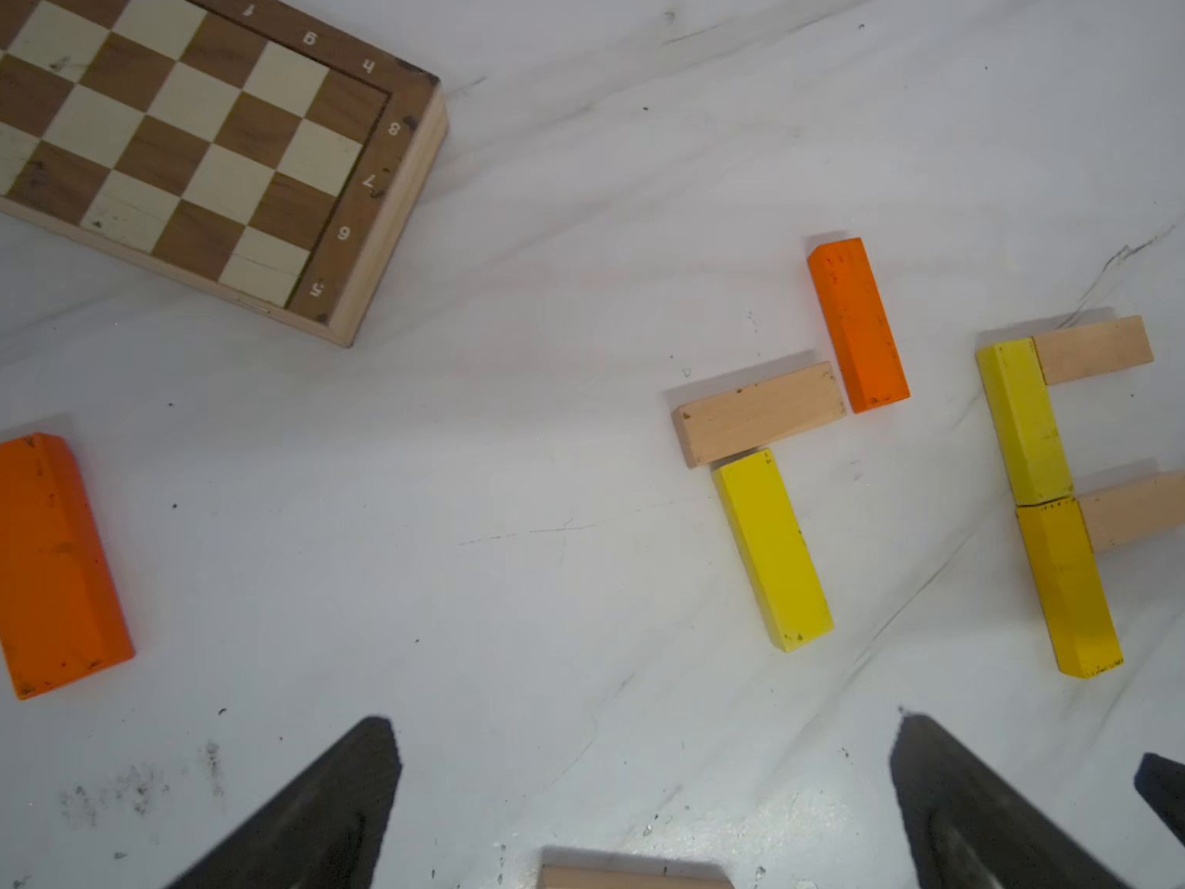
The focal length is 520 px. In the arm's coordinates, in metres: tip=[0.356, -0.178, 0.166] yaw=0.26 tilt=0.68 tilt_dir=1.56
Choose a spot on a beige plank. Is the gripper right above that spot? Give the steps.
Beige plank: at (1143, 508)
Going straight down, the gripper lands at: (577, 630)
Error right in the image ≈ 0.329 m
Error up in the image ≈ 0.056 m
Image right, in the arm's axes = (cos(yaw), sin(yaw)) = (cos(0.26), sin(0.26)) = (0.966, 0.257)
Image up, in the arm's axes = (-sin(yaw), cos(yaw)) = (-0.257, 0.966)
Move = error right * image right + error up * image up = 0.329 * (0.966, 0.257) + 0.056 * (-0.257, 0.966) = (0.303, 0.139) m
Target = tip + move = (0.356, -0.178) + (0.303, 0.139) = (0.659, -0.039) m
Length of the move = sqrt(0.303^2 + 0.139^2) = 0.333 m
Lined up (within 0.02 m)? 0.333 >= 0.02, so no
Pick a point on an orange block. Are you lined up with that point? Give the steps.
Orange block: at (859, 327)
Going straight down, the gripper lands at: (577, 630)
Error right in the image ≈ 0.147 m
Error up in the image ≈ 0.146 m
Image right, in the arm's axes = (cos(yaw), sin(yaw)) = (cos(0.26), sin(0.26)) = (0.966, 0.257)
Image up, in the arm's axes = (-sin(yaw), cos(yaw)) = (-0.257, 0.966)
Move = error right * image right + error up * image up = 0.147 * (0.966, 0.257) + 0.146 * (-0.257, 0.966) = (0.104, 0.179) m
Target = tip + move = (0.356, -0.178) + (0.104, 0.179) = (0.460, 0.001) m
Length of the move = sqrt(0.104^2 + 0.179^2) = 0.207 m
Lined up (within 0.02 m)? 0.207 >= 0.02, so no
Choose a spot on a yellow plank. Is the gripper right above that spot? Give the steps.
Yellow plank: at (750, 486)
Going straight down, the gripper lands at: (577, 630)
Error right in the image ≈ 0.082 m
Error up in the image ≈ 0.063 m
Image right, in the arm's axes = (cos(yaw), sin(yaw)) = (cos(0.26), sin(0.26)) = (0.966, 0.257)
Image up, in the arm's axes = (-sin(yaw), cos(yaw)) = (-0.257, 0.966)
Move = error right * image right + error up * image up = 0.082 * (0.966, 0.257) + 0.063 * (-0.257, 0.966) = (0.063, 0.082) m
Target = tip + move = (0.356, -0.178) + (0.063, 0.082) = (0.419, -0.096) m
Length of the move = sqrt(0.063^2 + 0.082^2) = 0.103 m
Lined up (within 0.02 m)? 0.103 >= 0.02, so no
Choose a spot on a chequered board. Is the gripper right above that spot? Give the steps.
Chequered board: at (156, 121)
Going straight down, the gripper lands at: (577, 630)
Error right in the image ≈ -0.175 m
Error up in the image ≈ 0.194 m
Image right, in the arm's axes = (cos(yaw), sin(yaw)) = (cos(0.26), sin(0.26)) = (0.966, 0.257)
Image up, in the arm's axes = (-sin(yaw), cos(yaw)) = (-0.257, 0.966)
Move = error right * image right + error up * image up = -0.175 * (0.966, 0.257) + 0.194 * (-0.257, 0.966) = (-0.219, 0.142) m
Target = tip + move = (0.356, -0.178) + (-0.219, 0.142) = (0.137, -0.036) m
Length of the move = sqrt((-0.219)^2 + 0.142^2) = 0.261 m
Lined up (within 0.02 m)? 0.261 >= 0.02, so no
